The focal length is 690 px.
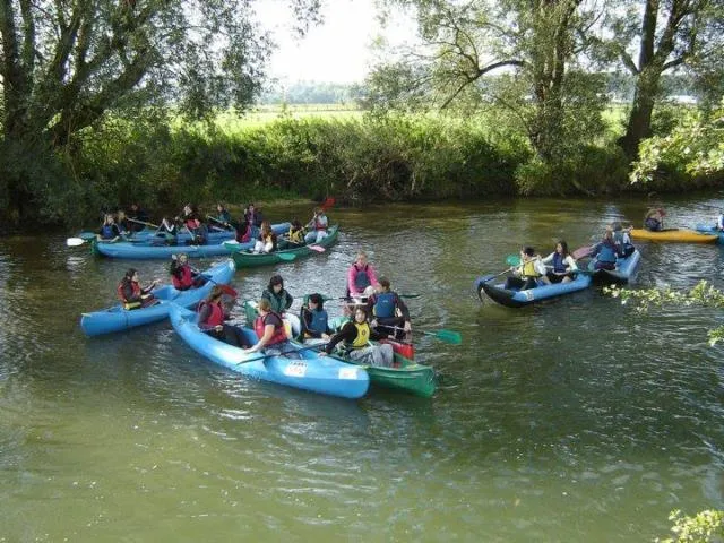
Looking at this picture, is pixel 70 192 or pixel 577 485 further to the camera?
pixel 70 192

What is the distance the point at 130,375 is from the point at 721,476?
8125 millimetres

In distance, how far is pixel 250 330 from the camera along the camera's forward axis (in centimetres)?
1135

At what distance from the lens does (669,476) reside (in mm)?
7645

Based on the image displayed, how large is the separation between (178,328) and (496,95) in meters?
19.2

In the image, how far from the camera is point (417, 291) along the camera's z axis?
15.1 metres

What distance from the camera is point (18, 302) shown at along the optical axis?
1427cm

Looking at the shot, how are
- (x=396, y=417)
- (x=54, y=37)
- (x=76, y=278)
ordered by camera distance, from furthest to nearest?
1. (x=54, y=37)
2. (x=76, y=278)
3. (x=396, y=417)

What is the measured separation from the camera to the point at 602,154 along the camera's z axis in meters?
29.7

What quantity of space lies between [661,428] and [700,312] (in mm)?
5358

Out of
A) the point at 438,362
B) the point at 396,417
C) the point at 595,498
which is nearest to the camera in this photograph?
the point at 595,498

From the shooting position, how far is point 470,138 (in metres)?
29.6

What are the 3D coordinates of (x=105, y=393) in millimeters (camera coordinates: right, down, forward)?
(-3681, 1747, 9953)

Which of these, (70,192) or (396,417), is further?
(70,192)

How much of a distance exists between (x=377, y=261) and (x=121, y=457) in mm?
10584

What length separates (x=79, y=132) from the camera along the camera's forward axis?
21.5m

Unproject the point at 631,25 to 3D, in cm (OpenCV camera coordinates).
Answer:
(1056, -963, 2712)

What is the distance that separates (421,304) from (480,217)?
1127 centimetres

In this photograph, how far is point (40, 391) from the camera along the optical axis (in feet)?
32.6

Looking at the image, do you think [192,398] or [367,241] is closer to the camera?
[192,398]

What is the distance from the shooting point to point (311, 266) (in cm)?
1764

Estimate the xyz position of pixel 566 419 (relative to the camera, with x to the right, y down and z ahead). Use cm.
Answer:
(267, 193, 905)

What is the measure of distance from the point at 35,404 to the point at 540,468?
6745mm
